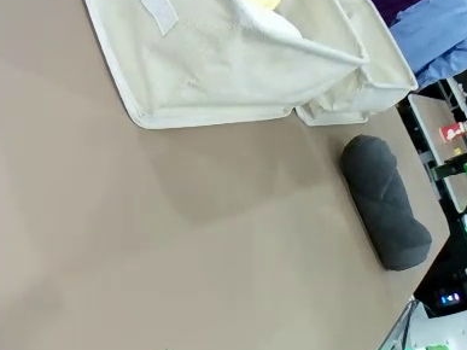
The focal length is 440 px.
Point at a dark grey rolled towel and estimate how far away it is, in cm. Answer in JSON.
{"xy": [387, 202], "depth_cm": 62.3}
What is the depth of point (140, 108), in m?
0.345
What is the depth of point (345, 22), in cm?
50.6
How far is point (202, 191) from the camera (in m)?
0.388
